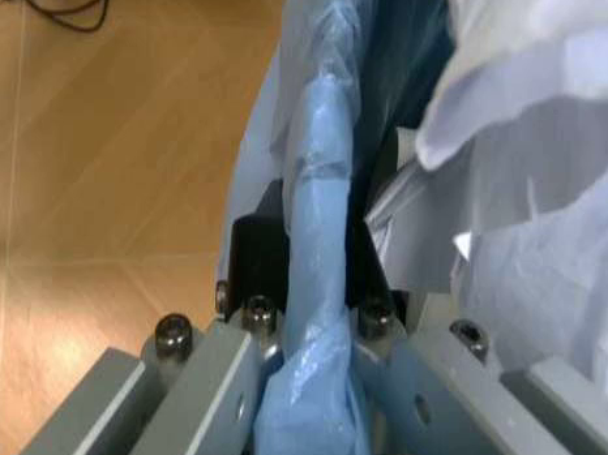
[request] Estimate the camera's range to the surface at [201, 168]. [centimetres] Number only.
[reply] 85.1
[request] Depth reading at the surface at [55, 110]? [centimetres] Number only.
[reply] 78.4
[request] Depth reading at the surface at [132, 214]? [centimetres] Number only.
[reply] 79.4
